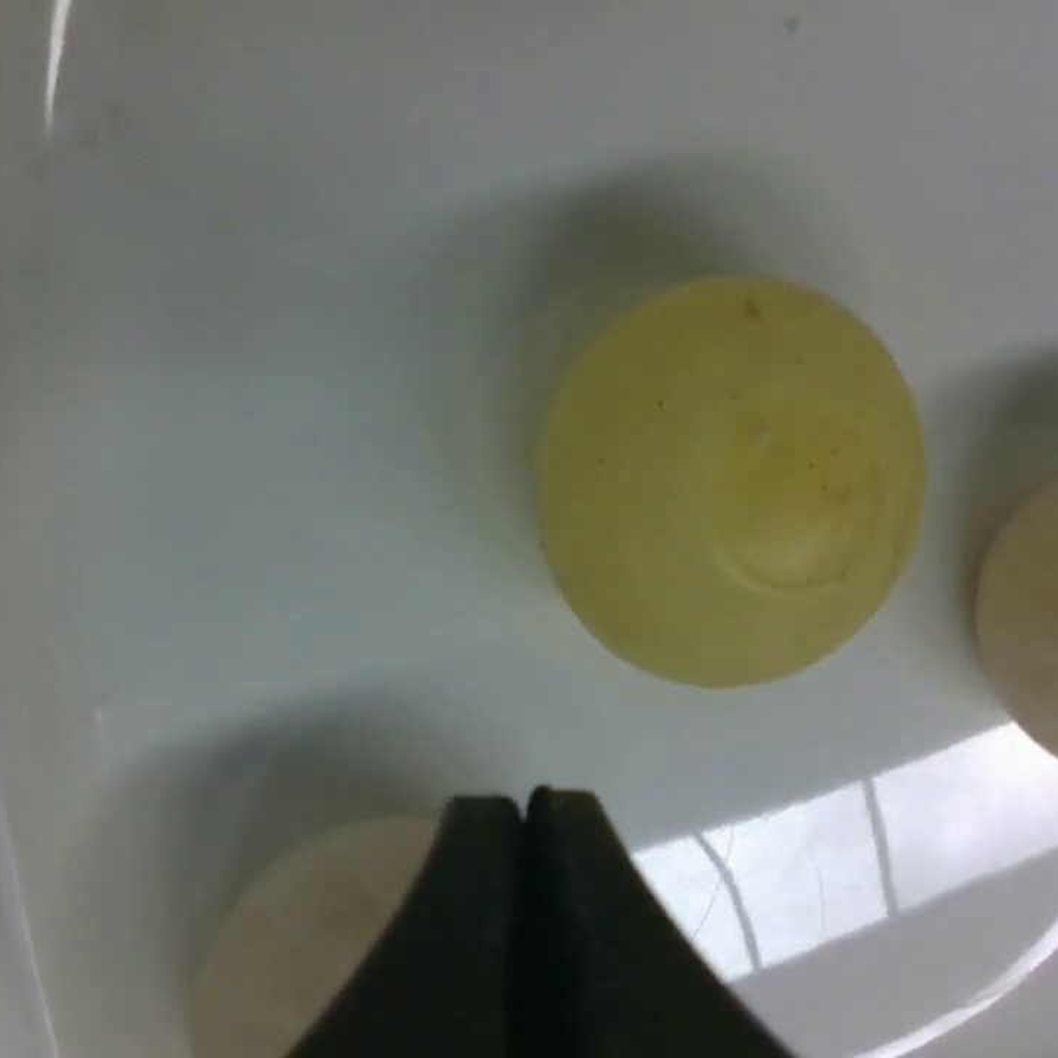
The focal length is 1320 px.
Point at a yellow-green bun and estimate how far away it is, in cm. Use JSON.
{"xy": [731, 445], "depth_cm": 16.2}
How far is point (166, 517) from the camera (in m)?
0.182
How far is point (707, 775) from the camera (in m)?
0.216
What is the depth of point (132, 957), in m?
0.192
